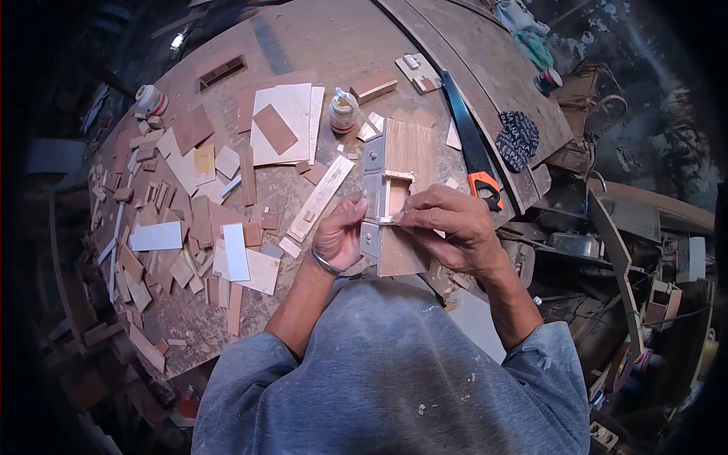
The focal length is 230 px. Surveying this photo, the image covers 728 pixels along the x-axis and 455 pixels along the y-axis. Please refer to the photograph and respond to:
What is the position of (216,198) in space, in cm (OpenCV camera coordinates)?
(-48.8, -11.2, 58.2)

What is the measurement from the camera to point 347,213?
0.951 feet

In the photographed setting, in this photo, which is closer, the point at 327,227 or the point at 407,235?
the point at 407,235

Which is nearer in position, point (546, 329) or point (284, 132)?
point (546, 329)

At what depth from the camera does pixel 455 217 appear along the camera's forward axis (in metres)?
0.20

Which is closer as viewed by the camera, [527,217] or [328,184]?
[328,184]

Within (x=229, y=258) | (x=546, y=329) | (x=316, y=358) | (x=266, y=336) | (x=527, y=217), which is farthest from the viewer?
(x=527, y=217)

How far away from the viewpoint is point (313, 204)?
636 millimetres

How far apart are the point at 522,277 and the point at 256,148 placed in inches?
57.58

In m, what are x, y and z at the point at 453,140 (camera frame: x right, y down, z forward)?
(0.259, -0.320, 0.715)

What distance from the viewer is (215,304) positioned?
23.26 inches

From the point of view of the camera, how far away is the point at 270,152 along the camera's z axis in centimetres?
59.4

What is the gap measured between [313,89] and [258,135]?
227 mm

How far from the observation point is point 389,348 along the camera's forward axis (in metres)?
0.26

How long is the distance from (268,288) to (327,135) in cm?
49.0

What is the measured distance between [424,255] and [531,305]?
193 millimetres

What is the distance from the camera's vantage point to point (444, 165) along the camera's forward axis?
28.18 inches

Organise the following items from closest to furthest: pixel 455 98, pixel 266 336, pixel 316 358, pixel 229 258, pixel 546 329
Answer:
1. pixel 316 358
2. pixel 546 329
3. pixel 266 336
4. pixel 229 258
5. pixel 455 98

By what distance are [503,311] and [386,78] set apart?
78.2 centimetres

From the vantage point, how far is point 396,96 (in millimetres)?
681

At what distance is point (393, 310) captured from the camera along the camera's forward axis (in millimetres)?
334

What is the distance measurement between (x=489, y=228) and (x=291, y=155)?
0.58m

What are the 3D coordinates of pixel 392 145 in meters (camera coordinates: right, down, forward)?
(0.017, -0.096, 0.236)
